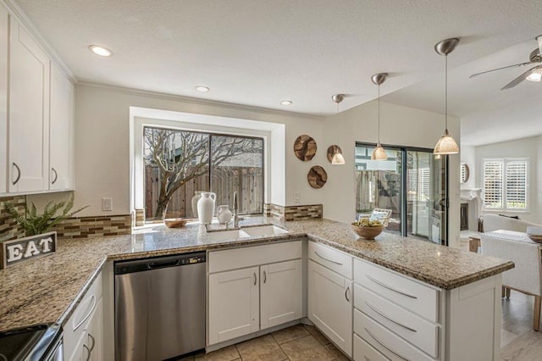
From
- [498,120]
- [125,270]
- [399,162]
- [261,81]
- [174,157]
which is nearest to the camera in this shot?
[125,270]

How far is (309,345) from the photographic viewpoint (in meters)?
2.01

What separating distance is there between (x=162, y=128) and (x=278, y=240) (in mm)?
1949

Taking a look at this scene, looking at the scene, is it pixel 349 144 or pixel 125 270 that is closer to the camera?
pixel 125 270

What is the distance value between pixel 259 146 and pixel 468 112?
12.9ft

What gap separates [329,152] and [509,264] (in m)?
2.11

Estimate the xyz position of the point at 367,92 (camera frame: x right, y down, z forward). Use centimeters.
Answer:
(95, -87, 226)

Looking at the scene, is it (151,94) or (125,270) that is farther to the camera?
(151,94)

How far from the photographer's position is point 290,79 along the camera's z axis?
6.46 ft

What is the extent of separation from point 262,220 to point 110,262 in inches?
66.3

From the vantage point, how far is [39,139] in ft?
4.72

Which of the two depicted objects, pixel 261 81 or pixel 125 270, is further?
pixel 261 81

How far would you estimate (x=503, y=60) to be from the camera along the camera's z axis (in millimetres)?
2271

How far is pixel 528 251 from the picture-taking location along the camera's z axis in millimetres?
2279

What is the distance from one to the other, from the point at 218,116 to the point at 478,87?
134 inches

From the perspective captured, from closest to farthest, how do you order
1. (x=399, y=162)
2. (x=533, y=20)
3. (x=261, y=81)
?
(x=533, y=20) → (x=261, y=81) → (x=399, y=162)

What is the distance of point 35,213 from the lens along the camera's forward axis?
1625mm

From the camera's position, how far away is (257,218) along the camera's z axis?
315 centimetres

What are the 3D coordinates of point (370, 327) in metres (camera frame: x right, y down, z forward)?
(0.69, 1.01, 1.58)

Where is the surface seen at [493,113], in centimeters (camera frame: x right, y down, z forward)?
(419, -125, 432)

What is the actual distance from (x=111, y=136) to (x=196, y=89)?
0.89 meters

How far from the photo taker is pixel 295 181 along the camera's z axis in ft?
9.86

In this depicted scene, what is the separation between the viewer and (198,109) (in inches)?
98.6
